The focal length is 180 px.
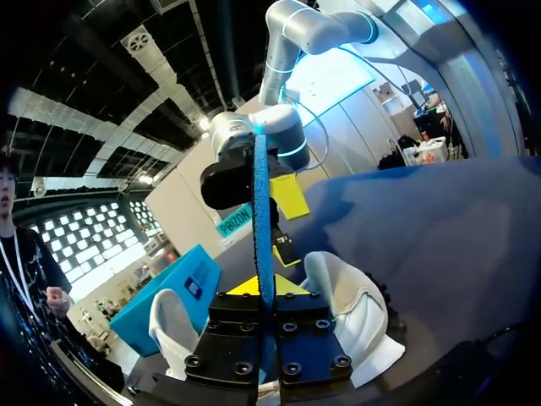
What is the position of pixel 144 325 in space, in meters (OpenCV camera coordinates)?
(-0.298, 0.282, 0.278)

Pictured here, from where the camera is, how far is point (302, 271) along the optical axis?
32.6cm

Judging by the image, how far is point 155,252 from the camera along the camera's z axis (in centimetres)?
342.4

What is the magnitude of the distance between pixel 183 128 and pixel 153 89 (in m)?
2.73

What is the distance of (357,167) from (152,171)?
26.710ft

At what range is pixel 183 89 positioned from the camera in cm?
438.2

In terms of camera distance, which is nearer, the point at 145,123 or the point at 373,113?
the point at 373,113

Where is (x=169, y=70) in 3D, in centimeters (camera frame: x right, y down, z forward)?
(-280.8, -386.4, 333.9)

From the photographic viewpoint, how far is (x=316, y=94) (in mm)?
1542

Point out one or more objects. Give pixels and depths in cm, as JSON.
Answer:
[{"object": "shoe", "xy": [359, 309], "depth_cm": 8.3}, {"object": "insole", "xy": [262, 219], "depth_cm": 8.6}]

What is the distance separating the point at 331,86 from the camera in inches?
57.04

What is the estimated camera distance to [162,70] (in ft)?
10.41

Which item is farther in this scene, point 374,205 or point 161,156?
point 161,156

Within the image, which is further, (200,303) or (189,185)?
(189,185)

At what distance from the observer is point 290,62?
42.1 centimetres

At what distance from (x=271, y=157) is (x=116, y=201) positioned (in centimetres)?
929.8

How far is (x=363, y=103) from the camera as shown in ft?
6.68

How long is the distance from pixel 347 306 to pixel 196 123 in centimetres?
772.0
